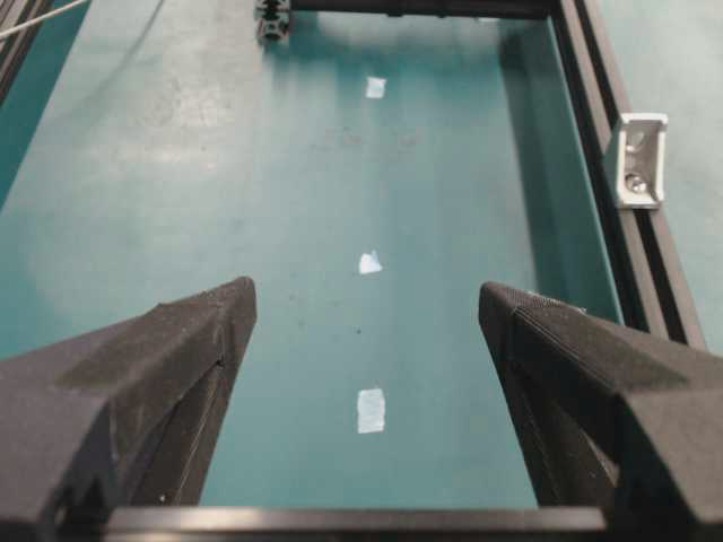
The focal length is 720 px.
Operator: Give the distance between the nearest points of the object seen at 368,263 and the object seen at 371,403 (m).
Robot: 0.058 m
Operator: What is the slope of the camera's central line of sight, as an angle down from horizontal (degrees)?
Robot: 52 degrees
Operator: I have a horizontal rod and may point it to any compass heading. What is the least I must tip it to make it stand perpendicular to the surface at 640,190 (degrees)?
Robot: 82 degrees
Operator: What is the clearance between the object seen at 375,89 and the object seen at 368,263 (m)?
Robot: 0.110 m
